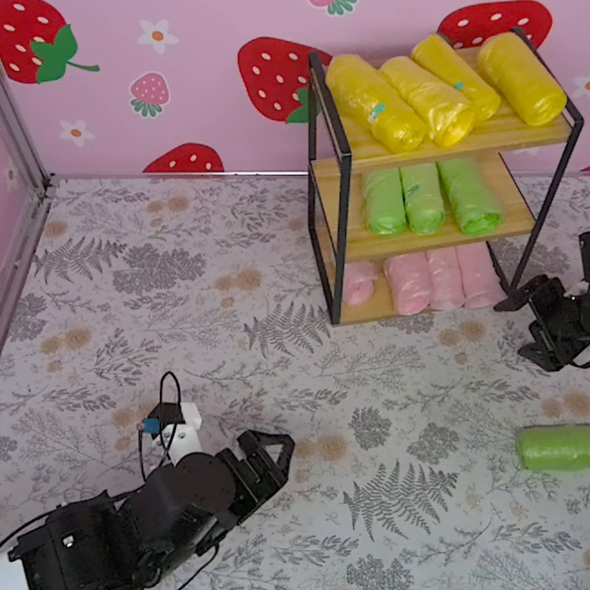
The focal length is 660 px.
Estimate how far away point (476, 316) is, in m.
1.046
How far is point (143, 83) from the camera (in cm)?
112.3
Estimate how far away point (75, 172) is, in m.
1.250
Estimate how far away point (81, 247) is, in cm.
113.5
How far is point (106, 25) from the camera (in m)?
1.031
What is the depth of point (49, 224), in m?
1.168
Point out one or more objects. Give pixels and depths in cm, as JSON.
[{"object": "wooden shelf black metal frame", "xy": [434, 231], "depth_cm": 91.4}]
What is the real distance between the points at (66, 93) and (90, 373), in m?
0.475
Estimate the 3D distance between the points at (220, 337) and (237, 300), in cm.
7.2
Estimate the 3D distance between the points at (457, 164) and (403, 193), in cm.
9.5
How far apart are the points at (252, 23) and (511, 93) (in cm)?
43.9
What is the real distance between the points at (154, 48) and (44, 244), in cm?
38.5
